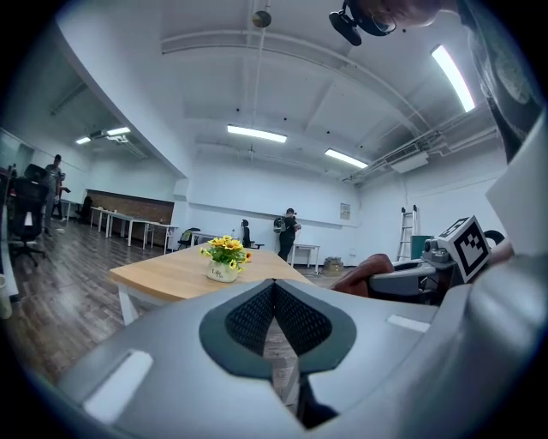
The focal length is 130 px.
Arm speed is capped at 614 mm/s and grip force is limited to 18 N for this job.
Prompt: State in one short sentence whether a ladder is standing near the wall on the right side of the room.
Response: Yes, a ladder is standing near the wall on the right.

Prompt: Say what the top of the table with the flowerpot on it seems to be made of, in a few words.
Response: Light-coloured wood

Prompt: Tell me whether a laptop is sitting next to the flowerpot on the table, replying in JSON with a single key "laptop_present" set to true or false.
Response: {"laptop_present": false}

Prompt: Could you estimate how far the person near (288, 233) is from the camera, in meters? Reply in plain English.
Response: 3.21 m or so.

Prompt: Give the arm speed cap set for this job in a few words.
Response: 614 mm/s

